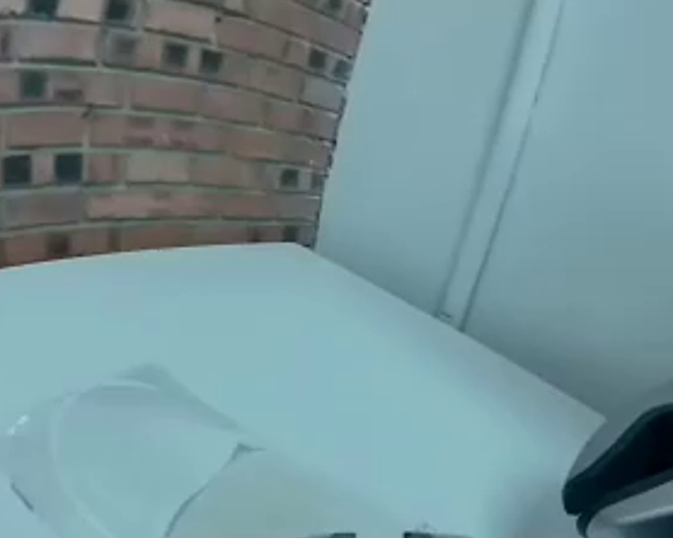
From the camera, how far is the bag seen at <144, 468> (centimetres)? Format: JSON -> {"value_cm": 20.3}
Am I right that point <173, 163> is closer to the camera than point <432, 432>, or not? Format: JSON -> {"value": false}
is the camera less than 20 cm away from point <127, 323>
Format: JSON -> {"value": false}
What's the distance between the bag seen at <144, 468> and point <173, 163> (centimetres)? Format: JSON -> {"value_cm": 54.3}
Is the distance from the camera to point <550, 328> smaller than the distance from the camera to point <194, 66>? Format: JSON -> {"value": true}
